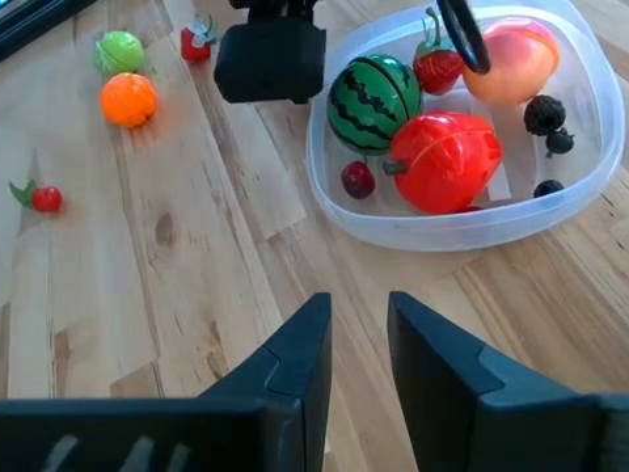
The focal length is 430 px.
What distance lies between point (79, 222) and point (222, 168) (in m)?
0.152

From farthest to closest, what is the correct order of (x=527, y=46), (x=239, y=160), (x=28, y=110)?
(x=28, y=110) → (x=239, y=160) → (x=527, y=46)

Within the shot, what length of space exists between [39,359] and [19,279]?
0.094 meters

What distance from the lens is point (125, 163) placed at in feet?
1.358

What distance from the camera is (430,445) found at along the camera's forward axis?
76mm

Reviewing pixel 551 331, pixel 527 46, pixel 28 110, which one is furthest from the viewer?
pixel 28 110

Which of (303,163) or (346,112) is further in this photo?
(303,163)

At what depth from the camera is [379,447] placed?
22.4 cm

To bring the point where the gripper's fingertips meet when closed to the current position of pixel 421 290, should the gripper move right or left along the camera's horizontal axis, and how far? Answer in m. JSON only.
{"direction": "right", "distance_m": 0.052}

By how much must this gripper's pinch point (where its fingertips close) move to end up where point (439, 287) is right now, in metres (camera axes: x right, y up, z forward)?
(0.062, -0.012, 0.142)

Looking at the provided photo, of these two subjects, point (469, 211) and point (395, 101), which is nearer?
point (469, 211)

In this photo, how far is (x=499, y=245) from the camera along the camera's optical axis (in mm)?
252

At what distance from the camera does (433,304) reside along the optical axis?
9.76 inches

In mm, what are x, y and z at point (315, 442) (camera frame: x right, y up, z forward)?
(0, -35, 72)

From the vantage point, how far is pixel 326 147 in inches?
12.70

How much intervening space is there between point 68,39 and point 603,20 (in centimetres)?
63.6

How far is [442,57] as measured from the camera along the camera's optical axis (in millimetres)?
287

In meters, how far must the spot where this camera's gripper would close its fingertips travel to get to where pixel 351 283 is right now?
0.163

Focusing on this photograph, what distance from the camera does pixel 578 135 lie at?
0.264 m

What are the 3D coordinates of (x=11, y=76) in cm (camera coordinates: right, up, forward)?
(-42.8, 22.4, 60.2)

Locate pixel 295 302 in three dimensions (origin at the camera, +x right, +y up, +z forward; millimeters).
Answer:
(-12, -43, 279)

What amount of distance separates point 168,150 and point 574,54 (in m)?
0.338

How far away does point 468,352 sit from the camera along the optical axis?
72 mm

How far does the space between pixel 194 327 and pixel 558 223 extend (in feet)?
0.797

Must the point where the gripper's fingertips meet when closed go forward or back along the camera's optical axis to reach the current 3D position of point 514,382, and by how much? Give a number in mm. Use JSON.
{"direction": "back", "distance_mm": 47}

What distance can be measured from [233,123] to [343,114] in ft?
0.455

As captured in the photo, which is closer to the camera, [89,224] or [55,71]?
[89,224]
